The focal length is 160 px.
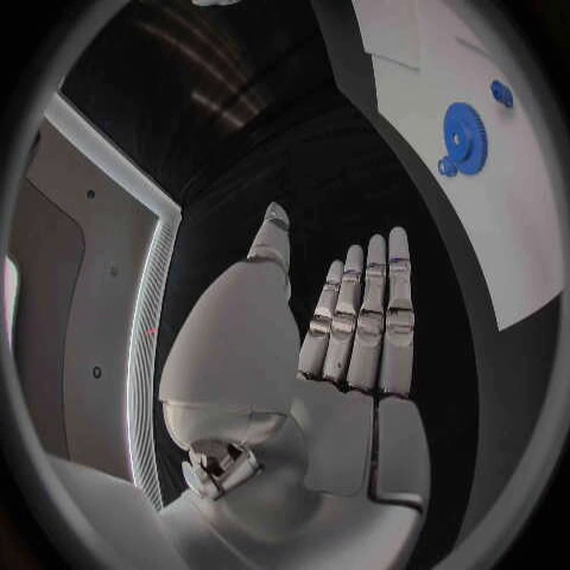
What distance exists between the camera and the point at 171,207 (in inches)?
53.66

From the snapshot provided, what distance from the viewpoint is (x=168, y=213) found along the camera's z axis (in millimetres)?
1337
